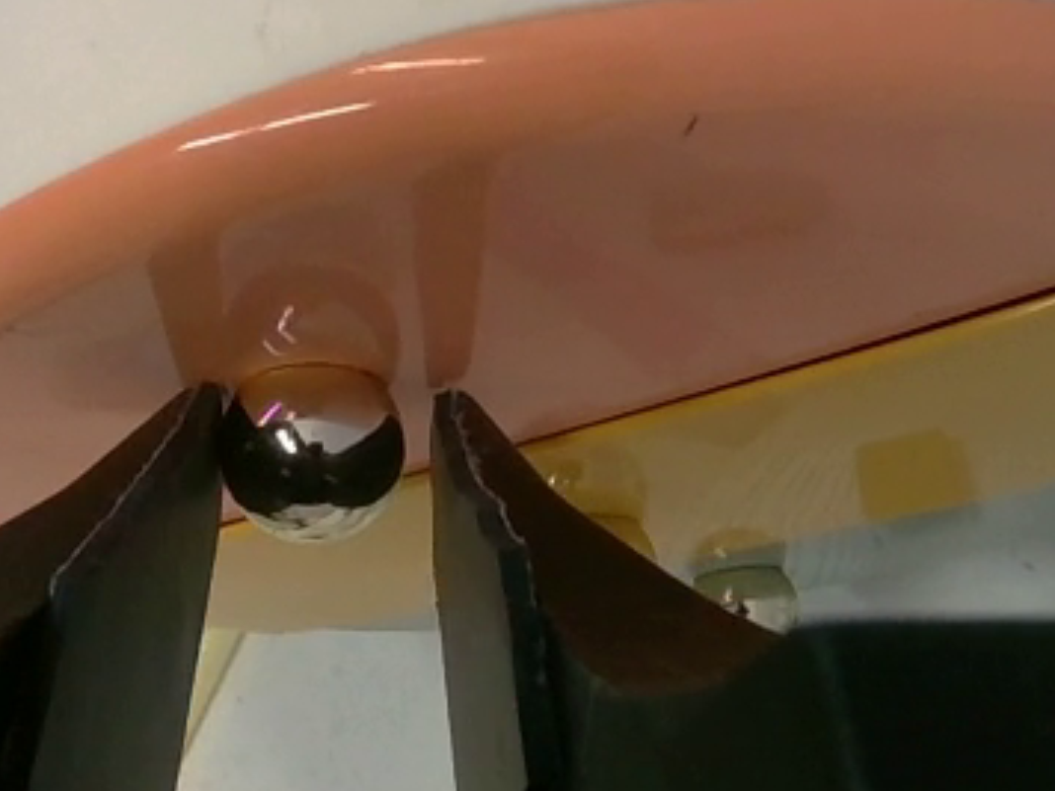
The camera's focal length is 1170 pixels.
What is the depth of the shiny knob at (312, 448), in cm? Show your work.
Actual span ≈ 2.2 cm
Edges: (312, 365), (312, 540)
Apparent span = 540 - 365 = 175 px
Depth = focal length * actual span / apparent span = 1170 * 2.2 / 175 = 14.7 cm
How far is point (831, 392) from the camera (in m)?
0.15
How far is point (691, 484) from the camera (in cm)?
17.5
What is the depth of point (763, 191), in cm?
11.0
